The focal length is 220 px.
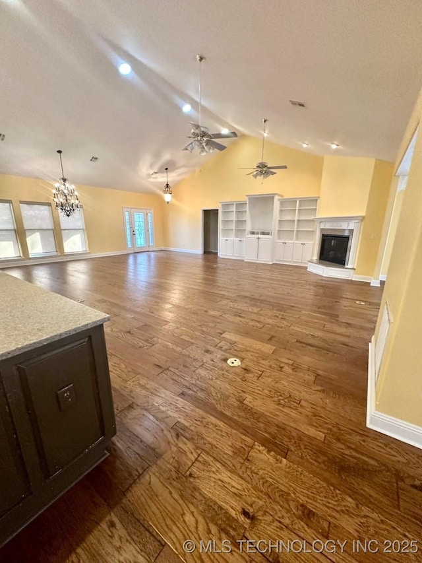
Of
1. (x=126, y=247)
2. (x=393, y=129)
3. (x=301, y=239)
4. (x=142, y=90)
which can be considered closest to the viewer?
(x=393, y=129)

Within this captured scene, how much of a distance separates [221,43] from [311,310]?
147 inches

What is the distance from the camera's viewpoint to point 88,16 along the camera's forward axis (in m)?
2.98

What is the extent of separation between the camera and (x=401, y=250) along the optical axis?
169cm

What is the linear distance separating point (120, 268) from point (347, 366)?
6356mm

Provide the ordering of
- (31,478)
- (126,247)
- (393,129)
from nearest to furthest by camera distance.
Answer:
1. (31,478)
2. (393,129)
3. (126,247)

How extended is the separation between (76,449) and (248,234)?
7.82m

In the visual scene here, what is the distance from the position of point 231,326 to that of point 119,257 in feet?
23.7

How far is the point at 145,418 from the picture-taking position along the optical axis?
64.8 inches

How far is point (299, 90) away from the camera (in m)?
2.97

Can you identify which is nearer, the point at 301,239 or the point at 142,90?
the point at 142,90

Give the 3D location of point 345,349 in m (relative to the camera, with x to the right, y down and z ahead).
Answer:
(1.54, 0.77, 2.56)

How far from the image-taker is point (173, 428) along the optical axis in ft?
5.14

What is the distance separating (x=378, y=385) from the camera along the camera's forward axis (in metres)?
1.62

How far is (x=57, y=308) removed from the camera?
1.29m

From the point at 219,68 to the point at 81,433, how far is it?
14.3 ft

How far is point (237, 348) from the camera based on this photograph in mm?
2564

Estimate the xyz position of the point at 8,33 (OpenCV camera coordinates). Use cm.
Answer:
(-298, -365, 332)

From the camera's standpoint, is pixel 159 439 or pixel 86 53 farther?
pixel 86 53

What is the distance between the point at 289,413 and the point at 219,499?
787mm

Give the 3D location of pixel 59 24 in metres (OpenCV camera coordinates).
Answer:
(-2.24, -3.78, 3.31)

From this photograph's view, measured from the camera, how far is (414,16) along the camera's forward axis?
1.46 metres

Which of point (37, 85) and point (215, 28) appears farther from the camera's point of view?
point (37, 85)
